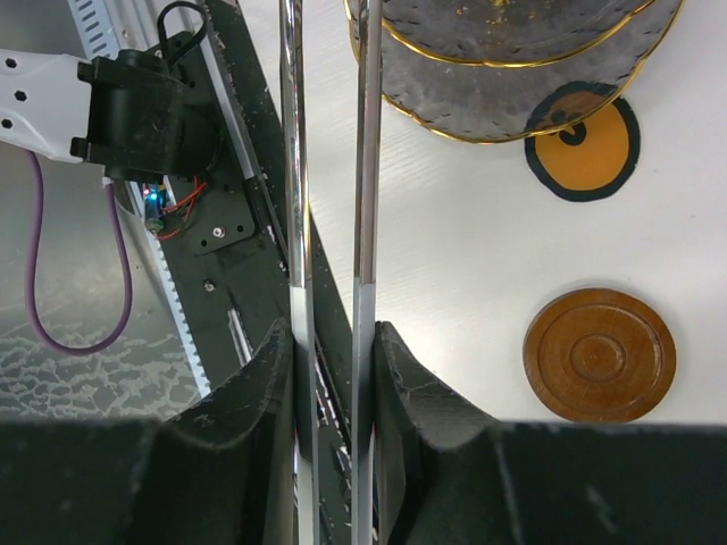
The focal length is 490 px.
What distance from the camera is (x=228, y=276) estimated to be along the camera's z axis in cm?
45.7

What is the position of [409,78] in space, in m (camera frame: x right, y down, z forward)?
(0.037, -0.156, 0.396)

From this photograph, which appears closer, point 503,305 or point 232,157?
point 503,305

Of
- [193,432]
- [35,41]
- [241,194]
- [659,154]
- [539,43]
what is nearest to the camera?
[193,432]

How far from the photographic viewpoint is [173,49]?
0.446 meters

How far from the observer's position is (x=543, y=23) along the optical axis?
0.252 m

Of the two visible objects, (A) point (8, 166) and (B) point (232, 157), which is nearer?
(B) point (232, 157)

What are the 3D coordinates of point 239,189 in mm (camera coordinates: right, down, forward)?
(-113, -76, 441)

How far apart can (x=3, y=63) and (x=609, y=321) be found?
44.2 cm

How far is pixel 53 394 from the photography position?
514 mm

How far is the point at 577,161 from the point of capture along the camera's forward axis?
38.8 cm

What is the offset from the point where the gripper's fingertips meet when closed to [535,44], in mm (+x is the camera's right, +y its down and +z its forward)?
(97, -135, 107)

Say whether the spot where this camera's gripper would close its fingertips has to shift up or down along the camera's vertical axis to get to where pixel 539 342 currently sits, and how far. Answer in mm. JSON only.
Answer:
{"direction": "down", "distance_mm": 39}

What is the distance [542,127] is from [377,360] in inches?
12.43

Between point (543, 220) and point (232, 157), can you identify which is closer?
point (543, 220)

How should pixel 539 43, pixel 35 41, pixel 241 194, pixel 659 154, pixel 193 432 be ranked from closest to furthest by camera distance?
1. pixel 193 432
2. pixel 539 43
3. pixel 659 154
4. pixel 241 194
5. pixel 35 41

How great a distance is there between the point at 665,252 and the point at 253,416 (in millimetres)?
392

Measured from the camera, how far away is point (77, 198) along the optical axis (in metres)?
0.489

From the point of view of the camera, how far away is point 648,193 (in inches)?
14.97

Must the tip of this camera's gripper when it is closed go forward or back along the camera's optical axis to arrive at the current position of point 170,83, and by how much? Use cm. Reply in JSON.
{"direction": "forward", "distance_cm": 18.2}

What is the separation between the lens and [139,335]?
1.592 ft

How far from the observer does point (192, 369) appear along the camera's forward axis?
47.5 centimetres

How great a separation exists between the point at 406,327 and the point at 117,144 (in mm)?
264

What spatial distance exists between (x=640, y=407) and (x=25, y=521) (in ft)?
1.422

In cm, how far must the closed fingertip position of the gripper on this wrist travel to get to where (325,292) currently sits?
29.6

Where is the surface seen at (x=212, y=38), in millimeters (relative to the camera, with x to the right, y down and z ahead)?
(-138, -215, 444)

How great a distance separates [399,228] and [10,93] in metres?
0.287
